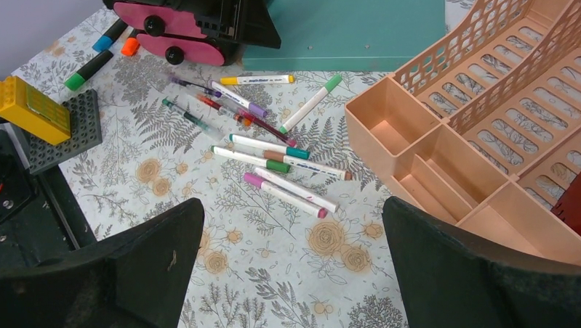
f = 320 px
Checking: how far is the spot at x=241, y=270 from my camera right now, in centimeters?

around 38.2 centimeters

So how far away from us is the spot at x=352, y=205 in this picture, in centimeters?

around 38.6 centimeters

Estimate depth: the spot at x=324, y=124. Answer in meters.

around 0.445 meters

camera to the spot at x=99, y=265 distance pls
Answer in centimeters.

around 7.2 centimeters

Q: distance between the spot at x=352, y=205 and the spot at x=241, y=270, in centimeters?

around 15.7 centimeters

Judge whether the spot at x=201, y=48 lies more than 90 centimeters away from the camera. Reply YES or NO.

NO

